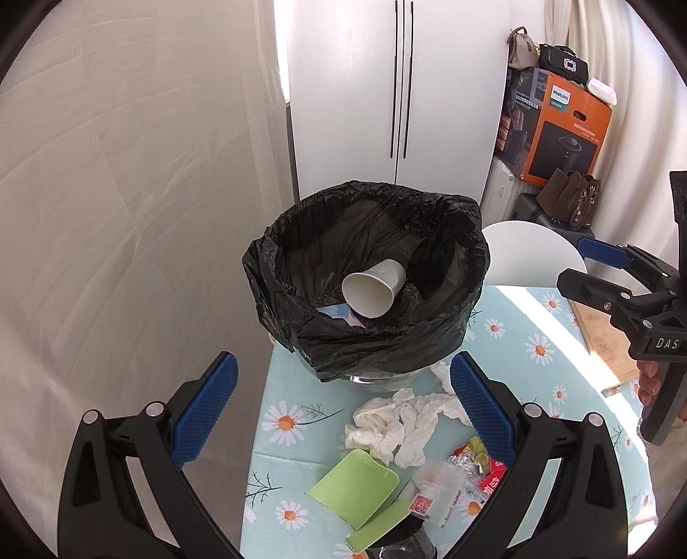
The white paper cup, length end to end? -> I'd say 0.093 m.
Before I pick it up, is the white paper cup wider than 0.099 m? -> no
